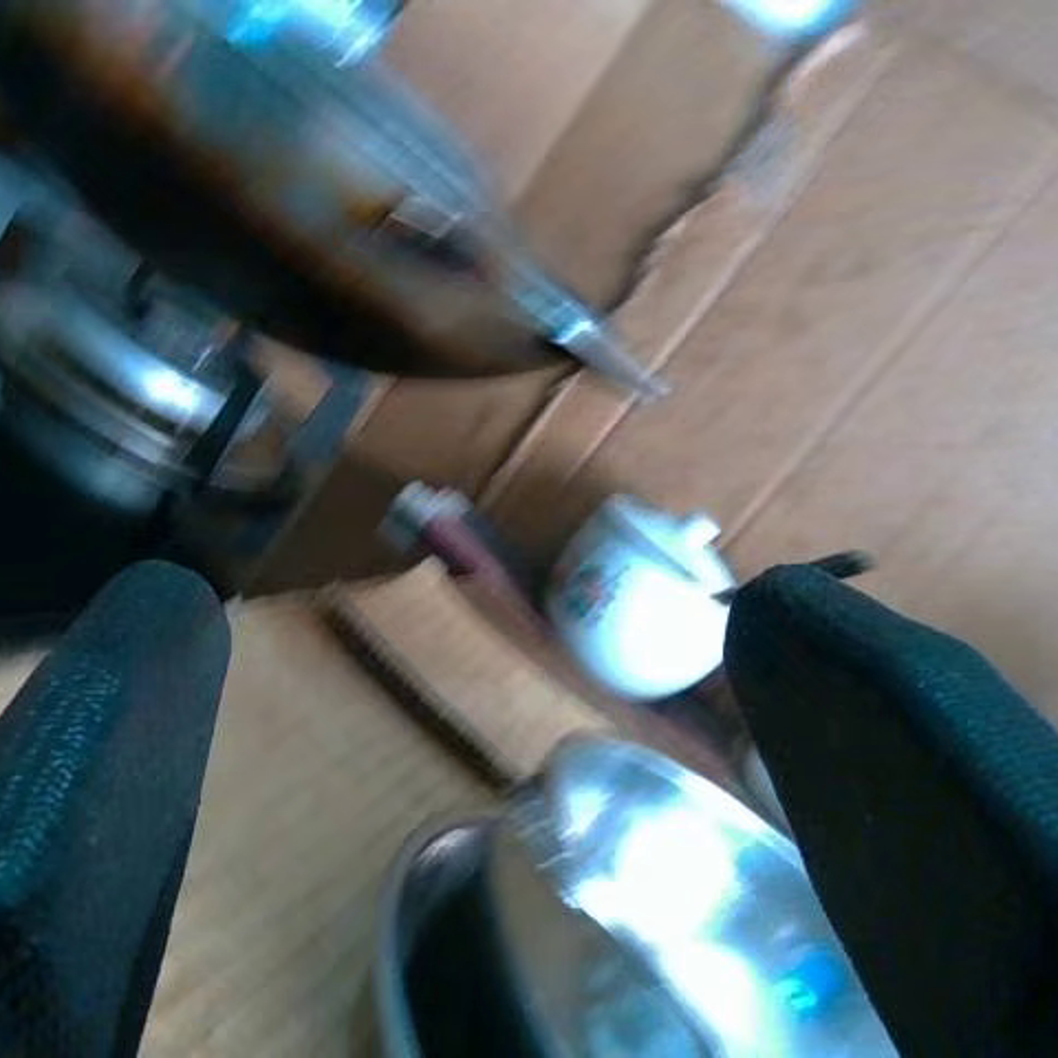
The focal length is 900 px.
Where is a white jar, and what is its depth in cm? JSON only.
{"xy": [651, 591], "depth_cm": 50.3}
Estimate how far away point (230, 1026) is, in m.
0.162
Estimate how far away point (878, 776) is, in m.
0.072
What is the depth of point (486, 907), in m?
0.175
